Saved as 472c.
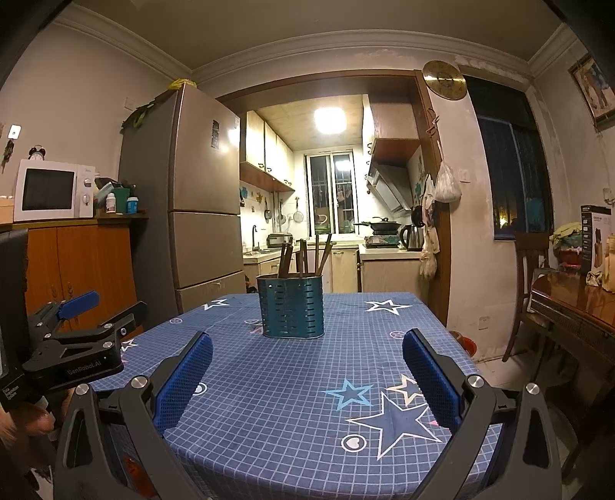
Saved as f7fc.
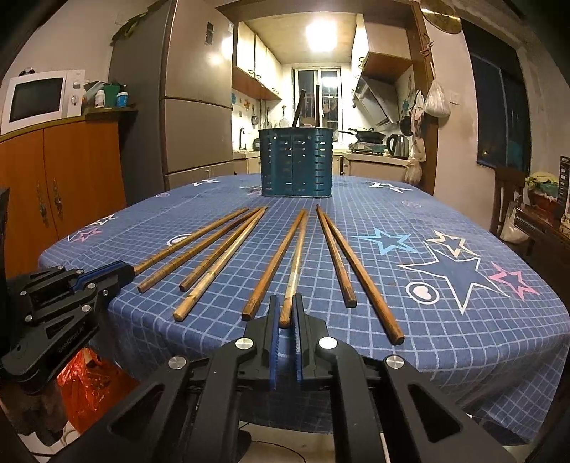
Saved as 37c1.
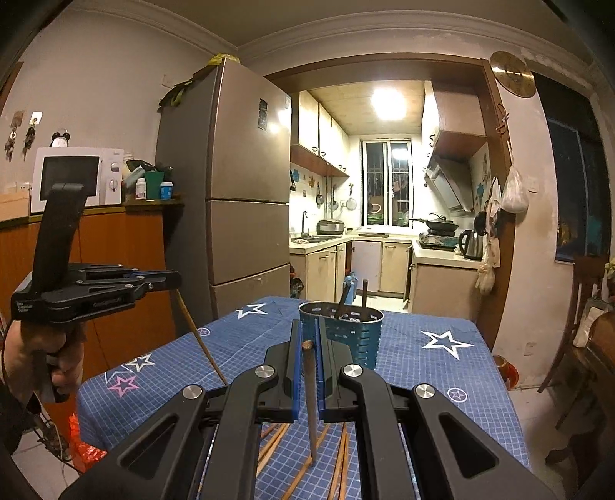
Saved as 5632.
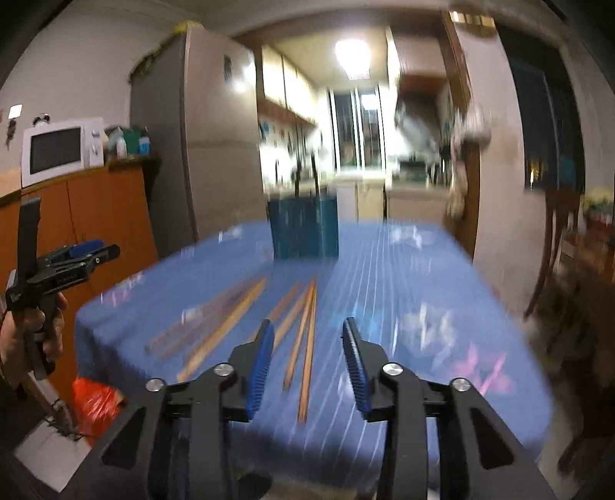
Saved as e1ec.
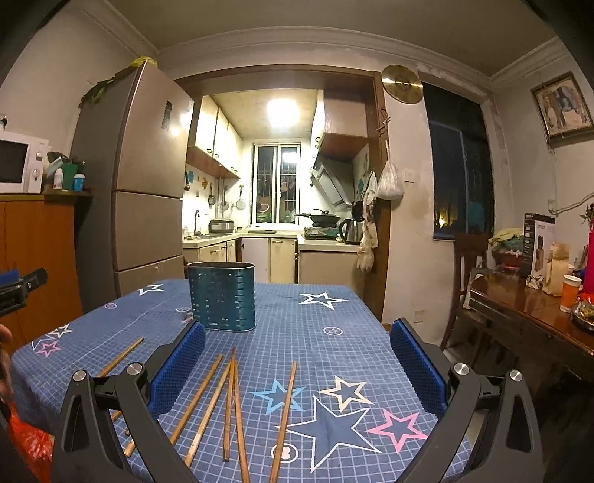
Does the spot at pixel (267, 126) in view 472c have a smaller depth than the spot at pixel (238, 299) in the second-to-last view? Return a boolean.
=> false
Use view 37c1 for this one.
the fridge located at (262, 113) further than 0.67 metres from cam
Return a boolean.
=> true
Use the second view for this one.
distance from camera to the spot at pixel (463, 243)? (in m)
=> 0.21 metres
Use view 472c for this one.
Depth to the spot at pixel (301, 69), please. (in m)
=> 1.32 metres
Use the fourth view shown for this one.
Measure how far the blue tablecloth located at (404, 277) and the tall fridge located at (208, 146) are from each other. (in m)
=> 1.00 metres
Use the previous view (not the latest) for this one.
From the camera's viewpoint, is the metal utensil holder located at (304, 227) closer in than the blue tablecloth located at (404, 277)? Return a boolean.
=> false
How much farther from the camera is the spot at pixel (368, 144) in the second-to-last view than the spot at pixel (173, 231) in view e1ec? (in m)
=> 1.98 metres
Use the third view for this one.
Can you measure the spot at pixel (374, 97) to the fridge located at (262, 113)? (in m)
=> 1.65 metres
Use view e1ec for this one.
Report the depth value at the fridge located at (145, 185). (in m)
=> 0.90 metres
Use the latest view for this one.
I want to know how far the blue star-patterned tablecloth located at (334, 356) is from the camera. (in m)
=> 0.37 metres
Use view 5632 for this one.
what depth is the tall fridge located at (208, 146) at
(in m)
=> 0.94 metres
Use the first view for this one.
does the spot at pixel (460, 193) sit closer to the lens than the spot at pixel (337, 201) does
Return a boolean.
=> true
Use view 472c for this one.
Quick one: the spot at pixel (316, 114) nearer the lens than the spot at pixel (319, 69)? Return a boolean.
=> false
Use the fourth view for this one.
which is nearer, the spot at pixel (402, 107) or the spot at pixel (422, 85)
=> the spot at pixel (422, 85)
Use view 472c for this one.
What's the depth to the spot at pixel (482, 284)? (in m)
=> 1.25 metres
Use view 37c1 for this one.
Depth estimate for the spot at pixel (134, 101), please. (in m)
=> 0.85 metres
